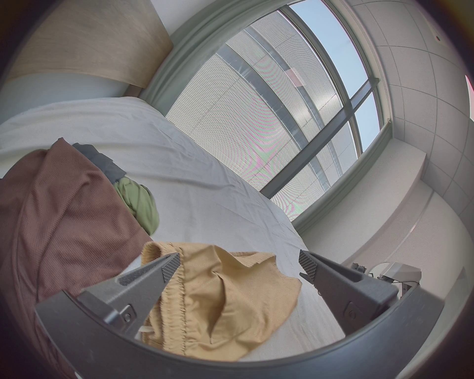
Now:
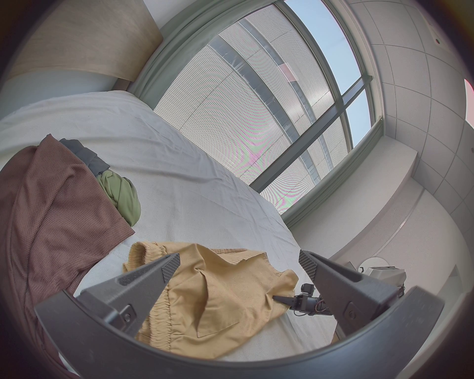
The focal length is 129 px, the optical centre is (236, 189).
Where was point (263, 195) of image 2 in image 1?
[273, 201]
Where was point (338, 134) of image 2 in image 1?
[347, 138]
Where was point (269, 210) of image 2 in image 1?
[280, 216]
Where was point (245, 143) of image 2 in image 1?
[255, 149]
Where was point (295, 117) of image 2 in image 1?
[303, 122]
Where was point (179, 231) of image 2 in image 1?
[196, 239]
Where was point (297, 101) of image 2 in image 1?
[304, 105]
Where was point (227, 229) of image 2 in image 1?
[243, 237]
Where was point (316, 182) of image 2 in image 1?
[325, 187]
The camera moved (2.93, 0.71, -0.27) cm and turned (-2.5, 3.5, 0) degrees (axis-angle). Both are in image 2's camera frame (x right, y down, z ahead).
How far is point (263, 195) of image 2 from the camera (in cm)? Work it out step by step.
Match in image 1: (273, 201)
Lens distortion: small
Without the rotation = (273, 201) rotated by (2.5, -3.5, 0) degrees = (265, 195)
Parallax in x = 265 - 263 = 2 px, too small to triangulate
Depth by eye ≈ 162.6 cm
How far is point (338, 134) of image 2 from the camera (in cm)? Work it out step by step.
Match in image 1: (347, 138)
Lens distortion: too large to triangulate
Depth by eye ≈ 149.2 cm
